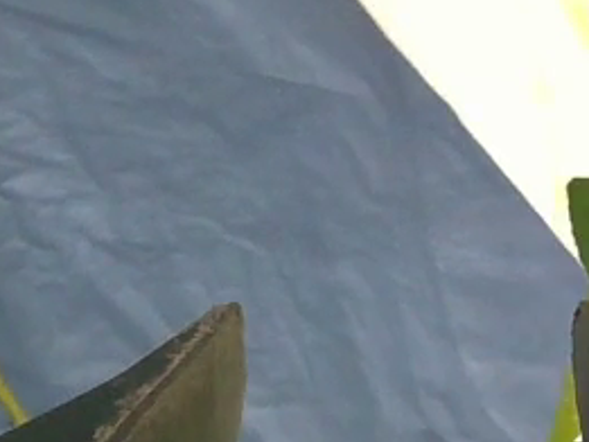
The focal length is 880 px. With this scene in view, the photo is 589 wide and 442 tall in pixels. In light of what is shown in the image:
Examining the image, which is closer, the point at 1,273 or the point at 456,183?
the point at 1,273

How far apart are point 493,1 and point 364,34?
0.592ft

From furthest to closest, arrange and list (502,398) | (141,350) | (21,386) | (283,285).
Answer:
(502,398), (283,285), (141,350), (21,386)

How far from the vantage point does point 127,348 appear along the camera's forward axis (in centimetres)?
37.8

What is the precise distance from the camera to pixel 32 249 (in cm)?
36.3

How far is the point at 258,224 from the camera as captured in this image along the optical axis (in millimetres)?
446

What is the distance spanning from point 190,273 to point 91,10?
128 mm

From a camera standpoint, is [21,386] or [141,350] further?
[141,350]

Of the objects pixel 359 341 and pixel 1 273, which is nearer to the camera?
pixel 1 273

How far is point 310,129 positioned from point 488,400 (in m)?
0.192

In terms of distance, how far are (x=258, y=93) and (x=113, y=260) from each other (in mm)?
134

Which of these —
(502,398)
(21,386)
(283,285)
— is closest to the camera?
(21,386)

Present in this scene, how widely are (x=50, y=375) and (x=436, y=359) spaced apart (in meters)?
0.228

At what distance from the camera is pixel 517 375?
0.542 metres

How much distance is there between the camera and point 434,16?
0.611 metres

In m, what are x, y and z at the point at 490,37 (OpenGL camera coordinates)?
(0.150, 0.140, -0.658)

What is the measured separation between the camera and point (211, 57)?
45.7 centimetres

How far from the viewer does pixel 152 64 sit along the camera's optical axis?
431 mm

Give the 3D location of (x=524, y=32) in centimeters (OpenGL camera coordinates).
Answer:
(18.7, 15.3, -69.7)

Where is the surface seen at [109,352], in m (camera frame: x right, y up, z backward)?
(-0.074, -0.053, -0.371)

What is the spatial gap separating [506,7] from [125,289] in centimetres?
43.5

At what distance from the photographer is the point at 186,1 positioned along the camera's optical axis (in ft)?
1.500

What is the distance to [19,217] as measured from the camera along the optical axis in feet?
1.192
